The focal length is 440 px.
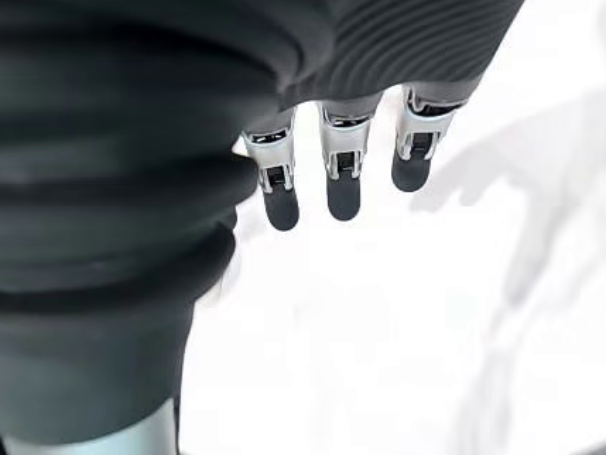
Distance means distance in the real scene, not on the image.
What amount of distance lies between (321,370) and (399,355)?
2.12 inches

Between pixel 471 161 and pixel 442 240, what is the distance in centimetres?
4.7

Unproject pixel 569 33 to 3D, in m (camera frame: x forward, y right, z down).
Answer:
(0.233, 0.133, -0.096)

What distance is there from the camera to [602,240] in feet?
0.77

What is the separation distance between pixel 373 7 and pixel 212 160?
0.126 ft

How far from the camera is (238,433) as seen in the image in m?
0.31

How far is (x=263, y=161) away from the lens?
0.540 ft

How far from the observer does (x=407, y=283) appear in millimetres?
273

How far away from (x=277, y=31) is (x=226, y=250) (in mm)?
33

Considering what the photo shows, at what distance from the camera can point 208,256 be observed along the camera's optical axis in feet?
0.22

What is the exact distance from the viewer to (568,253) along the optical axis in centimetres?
24.2

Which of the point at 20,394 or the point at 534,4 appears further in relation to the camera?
the point at 534,4

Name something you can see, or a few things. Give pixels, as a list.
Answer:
- white round table [451, 358]

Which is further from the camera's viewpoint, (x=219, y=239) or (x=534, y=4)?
(x=534, y=4)

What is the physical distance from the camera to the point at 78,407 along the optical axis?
62mm

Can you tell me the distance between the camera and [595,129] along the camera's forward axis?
0.23 metres

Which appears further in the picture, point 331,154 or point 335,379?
point 335,379

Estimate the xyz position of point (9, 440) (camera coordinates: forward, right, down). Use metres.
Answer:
(0.065, -0.045, 0.033)
